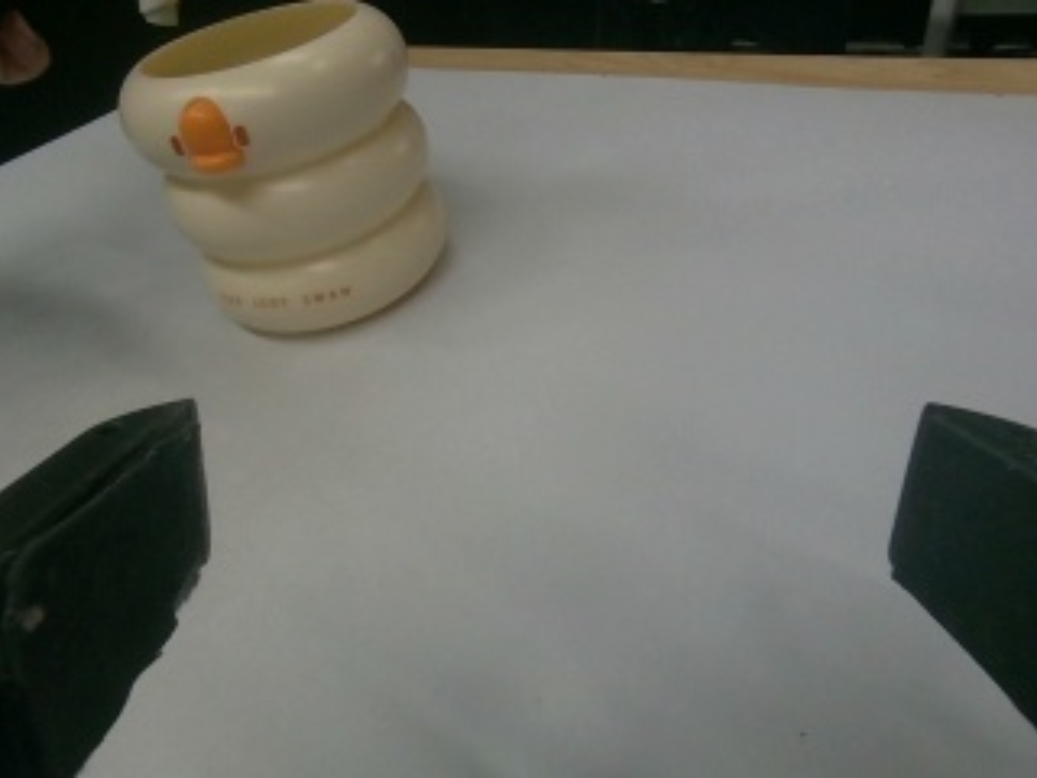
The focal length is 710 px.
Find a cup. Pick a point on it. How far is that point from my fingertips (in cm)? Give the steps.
Where the fingertips would meet: at (531, 429), depth ~ 11.2 cm
Cup: at (273, 121), depth ~ 21.5 cm
Ahead = object depth - fingertip depth = 21.5 - 11.2 = 10.3 cm
Right of the fingertips ~ -7.0 cm
Down from the fingertips ~ -8.8 cm
Distance = sqrt(ahead**2 + right**2 + down**2) = sqrt(10.3**2 + (-7.0)**2 + (-8.8)**2) = 15.2 cm
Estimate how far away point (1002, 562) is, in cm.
7.2
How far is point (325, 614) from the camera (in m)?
0.181
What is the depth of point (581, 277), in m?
0.272
